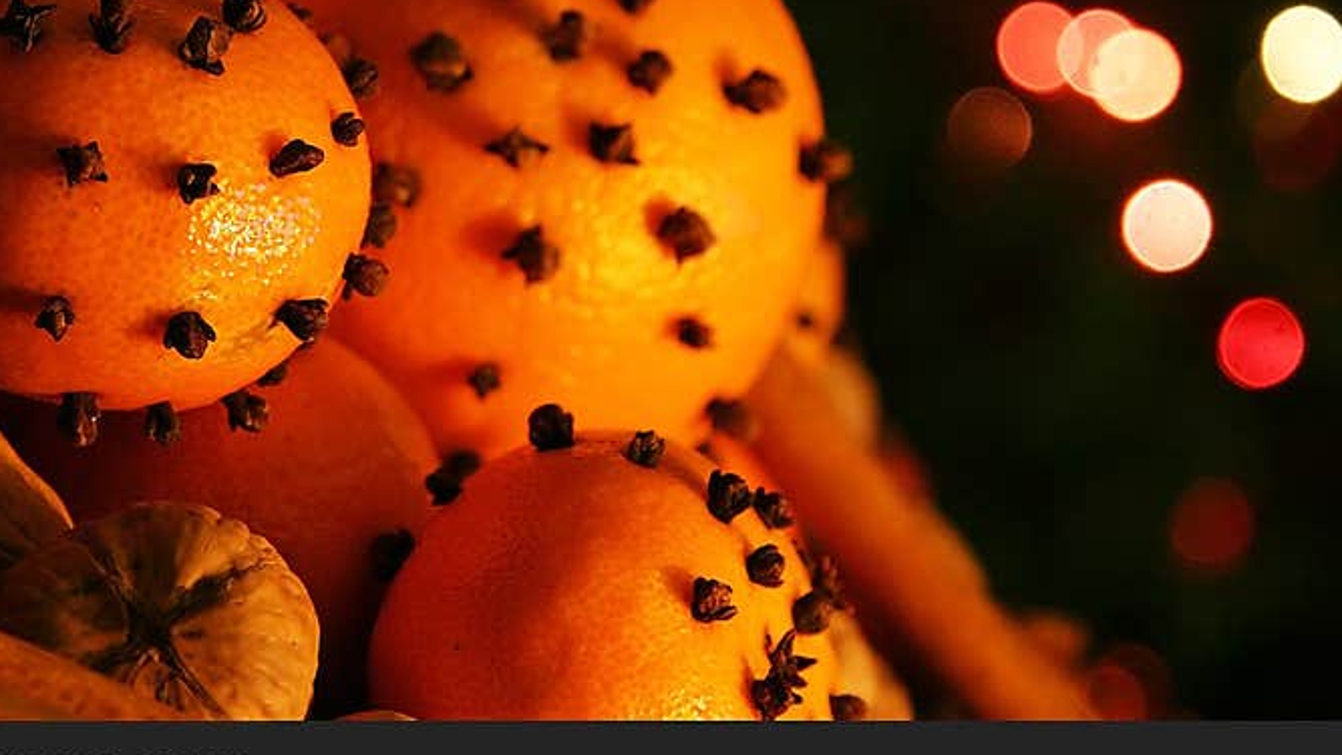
What's the grasp width for the cinnamon stick at pixel 902,554?
0.6 in
For the log: distance between the cinnamon stick at pixel 902,554 and the clove-studded orange at pixel 562,133?
1: 2.3 in
2: 3.4 in
2: 3.4 in
